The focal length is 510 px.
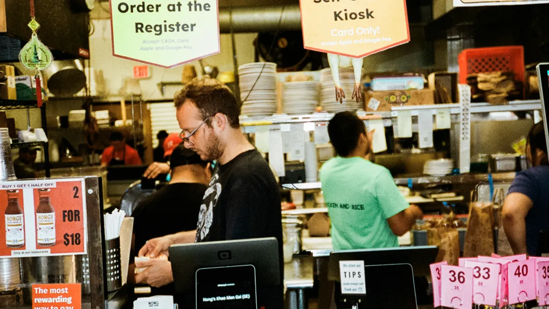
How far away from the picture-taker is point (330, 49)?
2262mm

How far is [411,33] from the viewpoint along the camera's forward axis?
6391 millimetres

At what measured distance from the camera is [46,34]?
11.6 feet

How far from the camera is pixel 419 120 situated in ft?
14.1

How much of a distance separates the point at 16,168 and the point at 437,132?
462 centimetres

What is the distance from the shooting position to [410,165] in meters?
6.13

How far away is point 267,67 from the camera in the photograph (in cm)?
414

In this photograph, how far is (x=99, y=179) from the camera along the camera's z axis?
5.68 feet

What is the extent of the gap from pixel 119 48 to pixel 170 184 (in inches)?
54.4

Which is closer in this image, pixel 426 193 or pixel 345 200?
pixel 345 200

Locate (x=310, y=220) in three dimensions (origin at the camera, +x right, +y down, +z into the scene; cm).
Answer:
(32, 58, 447)

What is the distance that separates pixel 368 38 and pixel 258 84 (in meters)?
1.96

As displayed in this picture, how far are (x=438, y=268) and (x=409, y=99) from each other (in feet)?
8.51

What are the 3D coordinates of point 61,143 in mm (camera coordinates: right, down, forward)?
(-3433, -177, 8219)

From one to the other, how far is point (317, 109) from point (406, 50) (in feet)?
9.11

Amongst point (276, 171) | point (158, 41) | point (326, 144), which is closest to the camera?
point (158, 41)

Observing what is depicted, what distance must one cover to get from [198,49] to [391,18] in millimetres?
872

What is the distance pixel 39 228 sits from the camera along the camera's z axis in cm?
174

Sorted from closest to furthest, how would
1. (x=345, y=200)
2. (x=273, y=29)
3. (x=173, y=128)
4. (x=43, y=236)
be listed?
(x=43, y=236)
(x=345, y=200)
(x=273, y=29)
(x=173, y=128)

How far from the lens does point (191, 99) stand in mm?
2449

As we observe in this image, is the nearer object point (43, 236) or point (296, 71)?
point (43, 236)

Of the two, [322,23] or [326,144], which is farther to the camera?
[326,144]

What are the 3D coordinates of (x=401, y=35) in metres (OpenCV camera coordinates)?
(0.57, -0.53, 2.27)
